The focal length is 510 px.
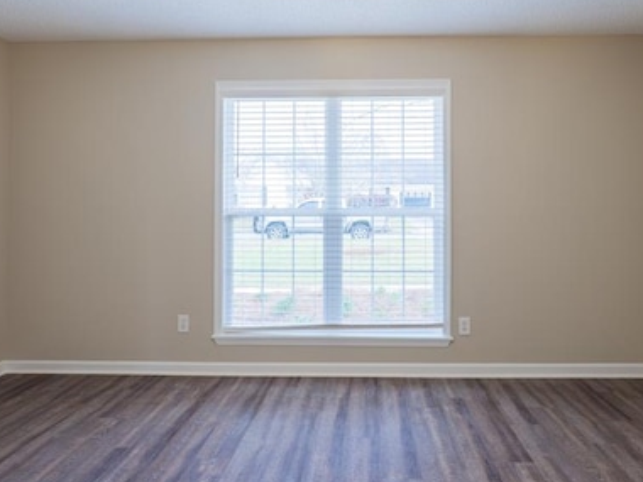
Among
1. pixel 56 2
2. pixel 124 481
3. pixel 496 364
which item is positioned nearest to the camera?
pixel 124 481

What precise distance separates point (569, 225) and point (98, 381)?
353cm

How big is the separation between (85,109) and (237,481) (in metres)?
2.86

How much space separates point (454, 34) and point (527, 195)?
1272 mm

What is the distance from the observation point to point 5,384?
3728mm

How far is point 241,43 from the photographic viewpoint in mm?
3678

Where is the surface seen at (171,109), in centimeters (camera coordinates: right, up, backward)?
(-110, 99, -376)

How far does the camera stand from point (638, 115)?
11.3 ft

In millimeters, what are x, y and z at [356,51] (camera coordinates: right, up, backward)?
(260, 1391, -3589)

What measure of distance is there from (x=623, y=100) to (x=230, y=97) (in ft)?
9.41

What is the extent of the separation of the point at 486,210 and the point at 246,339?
1989 mm

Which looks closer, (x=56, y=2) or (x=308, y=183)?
(x=56, y=2)

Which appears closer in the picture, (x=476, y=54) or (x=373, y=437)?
(x=373, y=437)

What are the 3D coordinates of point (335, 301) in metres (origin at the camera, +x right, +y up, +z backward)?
(0.12, -0.44, -3.78)

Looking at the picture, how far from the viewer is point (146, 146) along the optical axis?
149 inches

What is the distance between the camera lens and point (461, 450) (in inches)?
102

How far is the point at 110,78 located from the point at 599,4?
339 centimetres

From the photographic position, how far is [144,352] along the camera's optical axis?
12.7 ft

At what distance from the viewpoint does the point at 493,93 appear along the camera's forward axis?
353cm

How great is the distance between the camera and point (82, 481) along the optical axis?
244cm

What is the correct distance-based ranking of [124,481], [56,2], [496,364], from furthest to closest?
[496,364] > [56,2] > [124,481]

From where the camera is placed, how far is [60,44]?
12.4 feet
